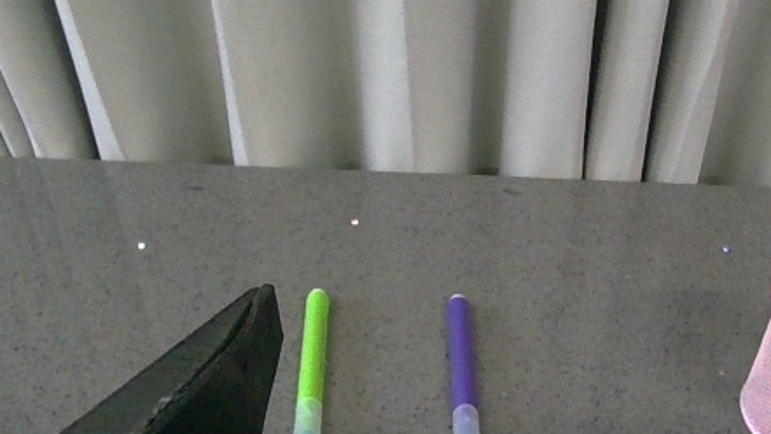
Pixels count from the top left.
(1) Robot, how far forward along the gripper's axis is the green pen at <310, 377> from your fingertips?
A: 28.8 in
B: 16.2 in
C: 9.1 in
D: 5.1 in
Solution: C
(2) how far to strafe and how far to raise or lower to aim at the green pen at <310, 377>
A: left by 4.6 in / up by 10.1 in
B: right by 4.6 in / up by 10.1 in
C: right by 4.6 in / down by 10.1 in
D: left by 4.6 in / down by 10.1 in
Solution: D
